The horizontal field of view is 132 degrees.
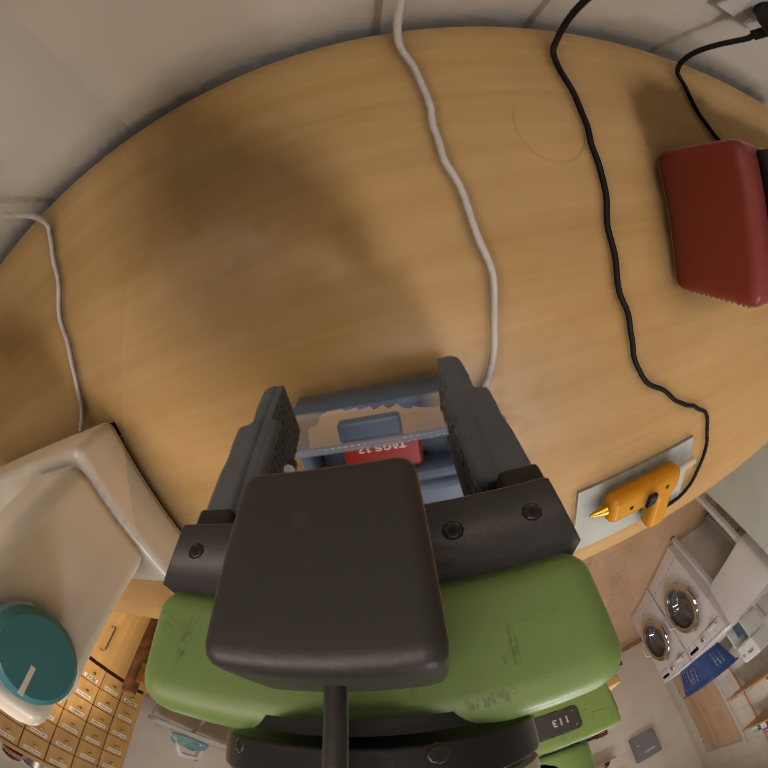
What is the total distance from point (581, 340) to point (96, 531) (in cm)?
46.6

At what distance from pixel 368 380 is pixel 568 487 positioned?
25.1 centimetres

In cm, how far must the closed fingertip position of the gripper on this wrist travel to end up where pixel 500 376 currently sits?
15.2

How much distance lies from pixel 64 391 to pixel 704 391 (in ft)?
2.52

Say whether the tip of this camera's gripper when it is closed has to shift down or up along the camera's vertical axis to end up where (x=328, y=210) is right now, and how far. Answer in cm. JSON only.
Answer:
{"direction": "up", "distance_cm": 13.0}

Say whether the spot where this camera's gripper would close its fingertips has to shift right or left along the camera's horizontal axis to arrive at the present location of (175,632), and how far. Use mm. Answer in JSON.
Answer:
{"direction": "left", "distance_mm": 34}

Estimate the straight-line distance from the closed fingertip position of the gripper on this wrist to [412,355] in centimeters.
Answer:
10.8

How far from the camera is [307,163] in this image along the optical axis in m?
0.20

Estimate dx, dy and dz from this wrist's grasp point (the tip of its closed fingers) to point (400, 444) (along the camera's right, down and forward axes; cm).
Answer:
(2.2, 3.9, 8.9)

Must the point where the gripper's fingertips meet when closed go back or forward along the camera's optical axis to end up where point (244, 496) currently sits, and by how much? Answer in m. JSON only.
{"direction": "back", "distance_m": 0.106}

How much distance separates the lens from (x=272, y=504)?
0.05 m

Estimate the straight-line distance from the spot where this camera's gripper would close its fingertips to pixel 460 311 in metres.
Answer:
0.13

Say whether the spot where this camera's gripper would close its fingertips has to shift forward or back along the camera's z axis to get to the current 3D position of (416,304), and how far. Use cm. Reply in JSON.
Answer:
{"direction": "forward", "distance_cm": 8.5}

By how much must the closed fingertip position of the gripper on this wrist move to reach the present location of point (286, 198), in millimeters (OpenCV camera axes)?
(-61, -141, 52)

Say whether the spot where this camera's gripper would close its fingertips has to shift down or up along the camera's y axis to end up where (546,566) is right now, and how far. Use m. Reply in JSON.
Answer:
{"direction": "down", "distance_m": 0.029}

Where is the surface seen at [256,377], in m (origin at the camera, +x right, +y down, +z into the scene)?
(-0.104, -0.005, 0.259)

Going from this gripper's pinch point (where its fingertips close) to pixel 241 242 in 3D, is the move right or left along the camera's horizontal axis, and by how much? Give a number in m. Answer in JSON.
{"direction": "left", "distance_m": 0.097}

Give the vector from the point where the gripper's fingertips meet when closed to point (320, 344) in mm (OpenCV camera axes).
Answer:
(-39, -36, 94)

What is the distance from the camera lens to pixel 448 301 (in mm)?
243

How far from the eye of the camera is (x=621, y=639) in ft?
7.60
